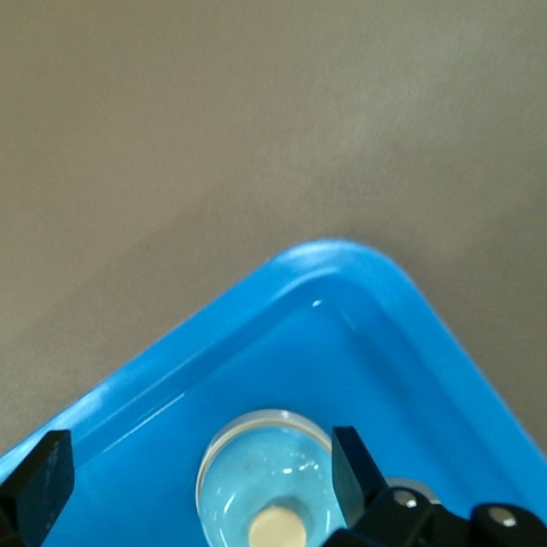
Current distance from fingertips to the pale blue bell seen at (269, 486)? 3.0 cm
